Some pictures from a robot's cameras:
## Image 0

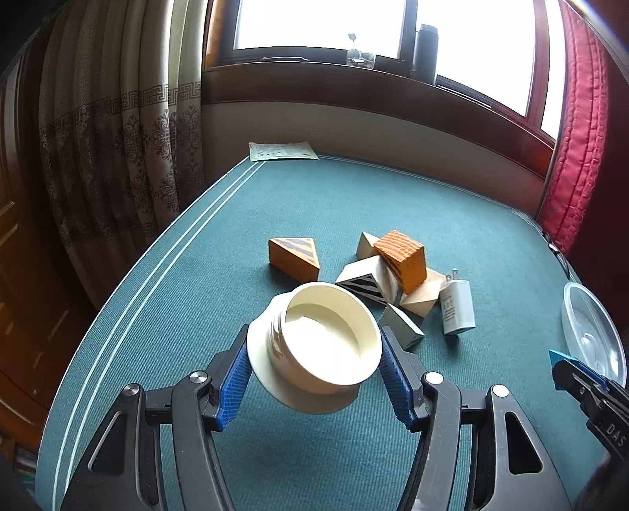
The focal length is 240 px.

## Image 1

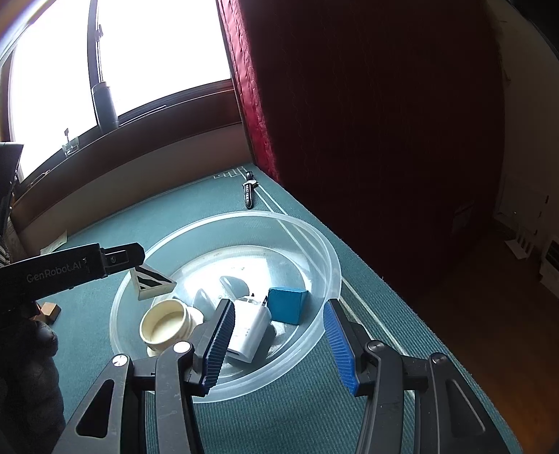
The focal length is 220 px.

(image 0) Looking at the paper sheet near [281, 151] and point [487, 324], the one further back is the paper sheet near [281, 151].
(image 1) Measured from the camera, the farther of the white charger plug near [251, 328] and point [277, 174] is point [277, 174].
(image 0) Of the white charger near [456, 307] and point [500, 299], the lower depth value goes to the white charger near [456, 307].
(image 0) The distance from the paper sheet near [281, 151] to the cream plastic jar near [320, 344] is 0.494 m.
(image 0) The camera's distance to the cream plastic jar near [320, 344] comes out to 0.107 m.
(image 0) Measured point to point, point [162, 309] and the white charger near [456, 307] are 0.255 m apart.
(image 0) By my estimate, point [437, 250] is 0.291 m from the camera.
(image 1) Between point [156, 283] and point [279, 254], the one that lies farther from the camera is point [279, 254].
